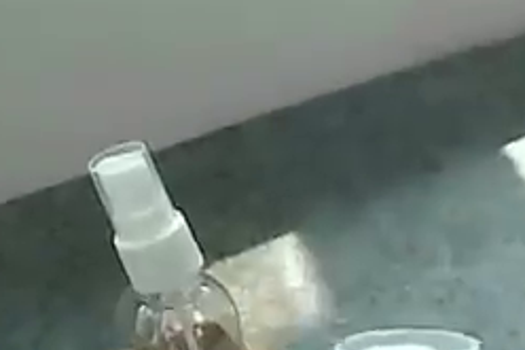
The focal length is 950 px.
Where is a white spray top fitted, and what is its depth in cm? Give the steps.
Pixel: (155, 242)
Endpoints: (116, 147), (174, 288)
Size in the image = sqrt((174 - 116)**2 + (288 - 147)**2) = 152 px
True size ~ 4.5 cm
Distance from the camera = focal length * true size / size in the image = 950 * 4.5 / 152 = 28.1 cm
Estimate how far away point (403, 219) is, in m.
0.485
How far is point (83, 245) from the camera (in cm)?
46.1
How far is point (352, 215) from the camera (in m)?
0.485
